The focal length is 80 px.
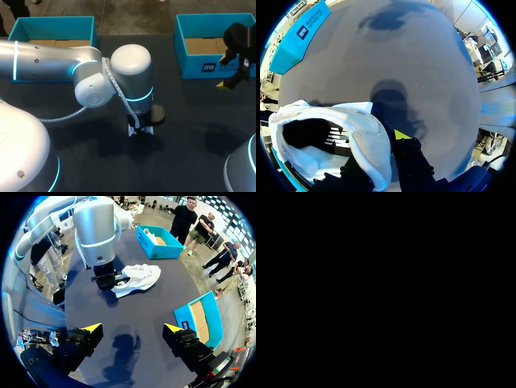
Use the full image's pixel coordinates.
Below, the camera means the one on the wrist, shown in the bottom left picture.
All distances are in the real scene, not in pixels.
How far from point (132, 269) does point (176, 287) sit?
341mm

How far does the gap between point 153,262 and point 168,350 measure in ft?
1.978

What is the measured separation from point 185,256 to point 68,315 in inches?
107.62

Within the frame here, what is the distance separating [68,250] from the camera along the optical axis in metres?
1.666

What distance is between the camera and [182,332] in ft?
0.253

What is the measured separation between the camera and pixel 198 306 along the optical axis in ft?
1.582

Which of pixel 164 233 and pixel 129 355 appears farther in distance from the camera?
pixel 164 233

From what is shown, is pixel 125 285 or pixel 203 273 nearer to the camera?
pixel 125 285

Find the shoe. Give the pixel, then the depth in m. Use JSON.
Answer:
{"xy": [138, 278], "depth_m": 0.373}

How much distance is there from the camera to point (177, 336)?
0.248 ft

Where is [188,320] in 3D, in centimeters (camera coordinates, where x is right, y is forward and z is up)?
(27.0, 33.7, -13.2)

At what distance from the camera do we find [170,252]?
22.20 inches

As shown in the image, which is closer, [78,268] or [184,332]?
[184,332]

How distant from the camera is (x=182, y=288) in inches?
20.92

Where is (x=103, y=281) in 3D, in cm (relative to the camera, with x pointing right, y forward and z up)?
(-10.0, 26.9, 4.2)

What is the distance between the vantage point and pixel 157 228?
0.654 m

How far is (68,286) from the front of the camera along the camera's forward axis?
45.1cm

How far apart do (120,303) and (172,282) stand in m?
0.375
